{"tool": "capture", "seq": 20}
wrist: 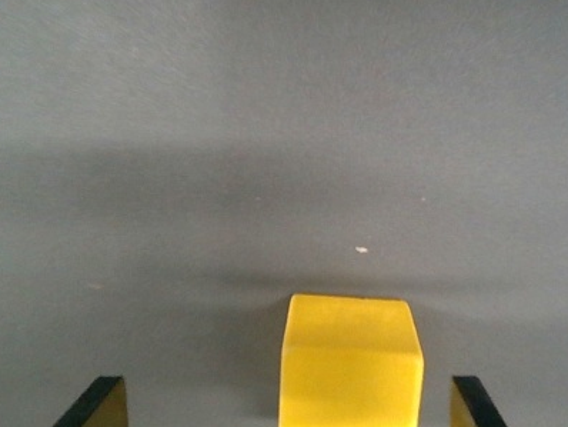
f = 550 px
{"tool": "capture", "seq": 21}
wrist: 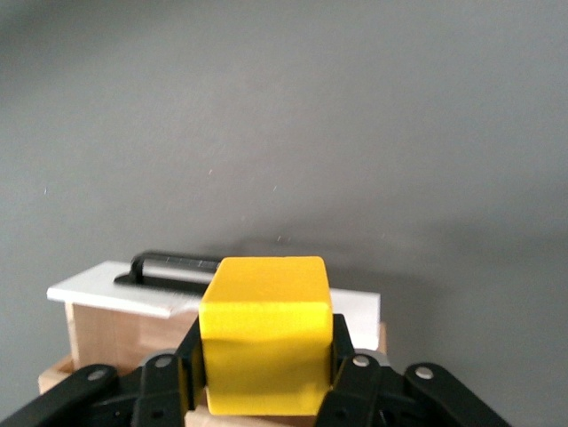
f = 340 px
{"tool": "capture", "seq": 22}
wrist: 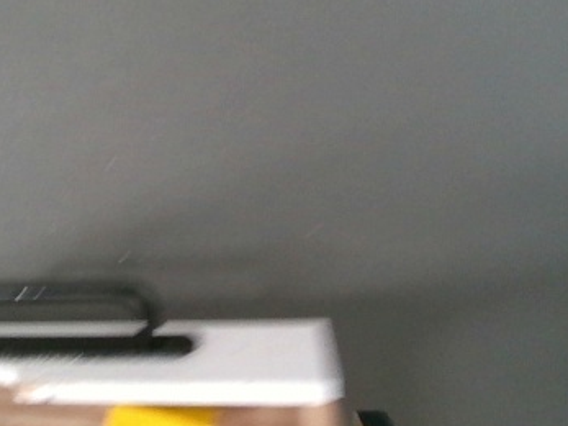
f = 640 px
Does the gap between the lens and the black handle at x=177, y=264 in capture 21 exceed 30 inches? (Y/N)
N
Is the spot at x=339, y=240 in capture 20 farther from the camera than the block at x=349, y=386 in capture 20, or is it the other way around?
The spot at x=339, y=240 in capture 20
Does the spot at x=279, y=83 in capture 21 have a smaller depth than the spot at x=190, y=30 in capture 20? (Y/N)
N
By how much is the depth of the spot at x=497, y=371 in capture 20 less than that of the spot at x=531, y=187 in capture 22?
8.2 inches
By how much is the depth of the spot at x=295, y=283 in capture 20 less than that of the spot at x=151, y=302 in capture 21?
2.4 inches
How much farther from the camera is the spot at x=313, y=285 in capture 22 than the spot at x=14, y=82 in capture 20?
9.0 inches
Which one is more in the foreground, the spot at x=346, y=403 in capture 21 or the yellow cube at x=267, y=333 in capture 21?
The spot at x=346, y=403 in capture 21
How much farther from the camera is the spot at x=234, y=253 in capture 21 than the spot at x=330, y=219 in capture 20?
9.7 inches
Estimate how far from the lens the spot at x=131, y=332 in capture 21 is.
~15.4 inches
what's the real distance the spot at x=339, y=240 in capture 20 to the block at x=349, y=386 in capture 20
~2.5 inches
